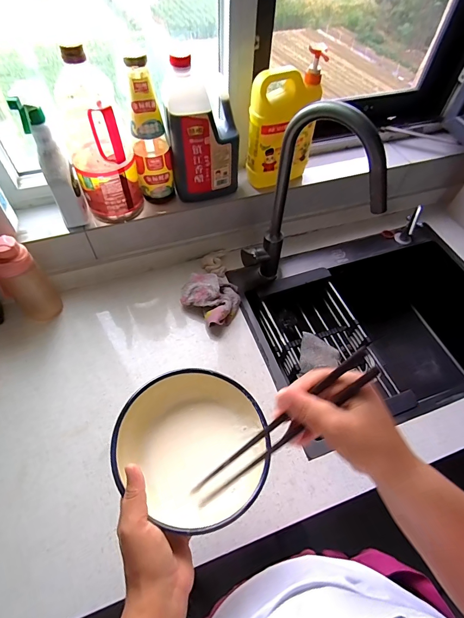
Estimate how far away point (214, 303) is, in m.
0.759
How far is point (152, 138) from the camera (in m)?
0.650
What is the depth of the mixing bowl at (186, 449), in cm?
42.5
